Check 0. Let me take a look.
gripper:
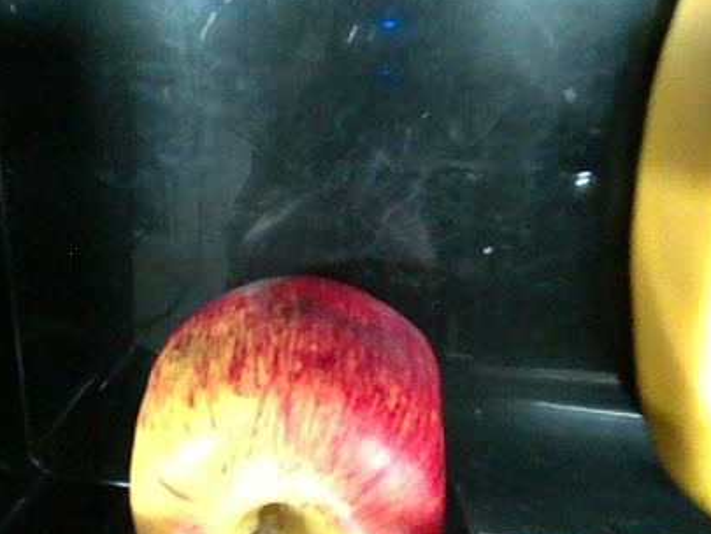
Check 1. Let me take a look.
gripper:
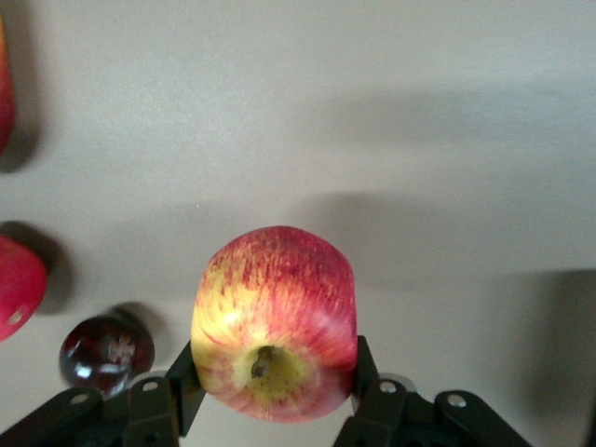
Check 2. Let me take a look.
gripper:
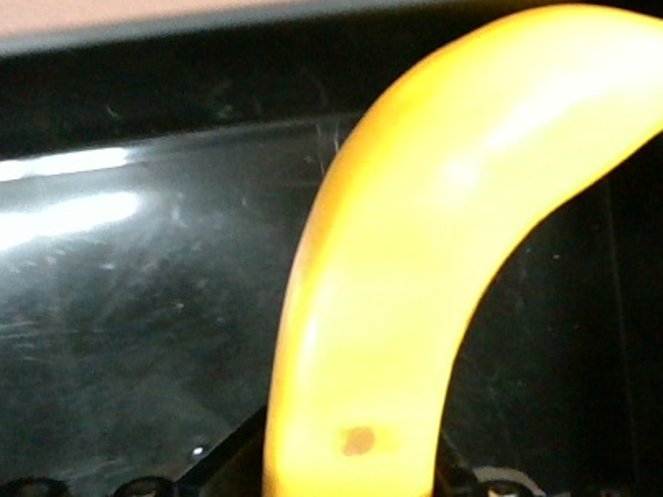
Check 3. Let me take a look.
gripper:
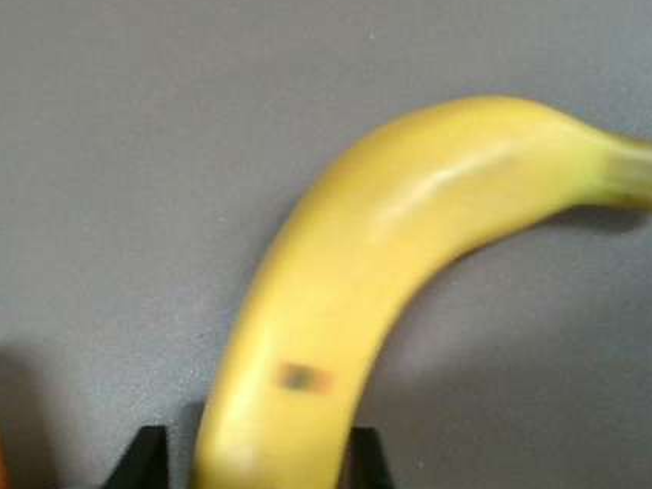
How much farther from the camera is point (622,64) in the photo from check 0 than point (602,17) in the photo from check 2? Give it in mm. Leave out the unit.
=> 45
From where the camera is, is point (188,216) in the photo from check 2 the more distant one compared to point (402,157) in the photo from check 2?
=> yes
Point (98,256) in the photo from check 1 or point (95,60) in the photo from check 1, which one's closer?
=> point (95,60) in the photo from check 1
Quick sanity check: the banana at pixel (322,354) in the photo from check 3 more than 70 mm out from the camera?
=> yes
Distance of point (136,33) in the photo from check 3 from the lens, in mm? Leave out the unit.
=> 187
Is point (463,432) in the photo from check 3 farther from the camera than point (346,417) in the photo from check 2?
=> yes
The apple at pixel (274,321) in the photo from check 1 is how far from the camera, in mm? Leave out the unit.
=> 118
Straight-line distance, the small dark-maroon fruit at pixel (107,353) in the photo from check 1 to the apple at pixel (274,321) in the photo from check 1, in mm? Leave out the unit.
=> 179
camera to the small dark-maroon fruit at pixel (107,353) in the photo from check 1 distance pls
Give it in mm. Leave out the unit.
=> 239
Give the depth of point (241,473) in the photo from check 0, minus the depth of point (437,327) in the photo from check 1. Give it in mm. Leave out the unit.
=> -156
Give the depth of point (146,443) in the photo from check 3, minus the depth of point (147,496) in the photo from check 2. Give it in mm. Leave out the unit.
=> 28
